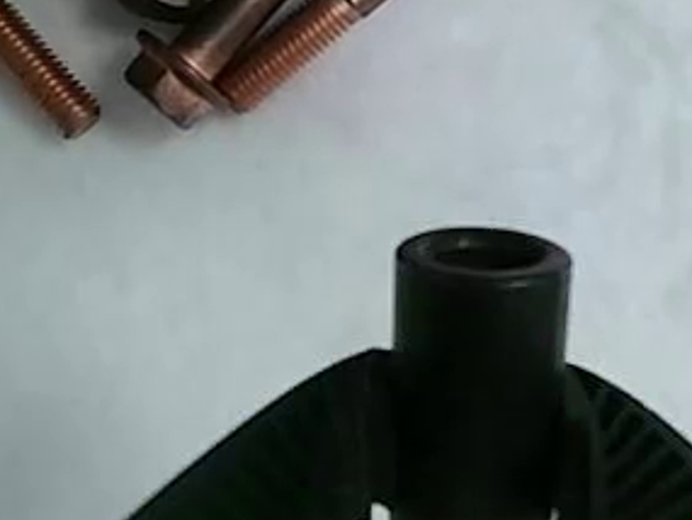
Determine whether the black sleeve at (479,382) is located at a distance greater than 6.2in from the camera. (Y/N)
N.

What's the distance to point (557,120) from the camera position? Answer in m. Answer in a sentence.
Point (557,120) has a depth from the camera of 0.208m.

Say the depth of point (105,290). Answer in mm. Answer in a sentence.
The camera is separated from point (105,290) by 214mm.

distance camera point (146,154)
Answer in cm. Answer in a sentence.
Point (146,154) lies at roughly 21.3cm from the camera.

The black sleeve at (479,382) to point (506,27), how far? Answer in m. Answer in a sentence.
The vector from the black sleeve at (479,382) to point (506,27) has a length of 0.104m.

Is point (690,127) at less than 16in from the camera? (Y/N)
Y.

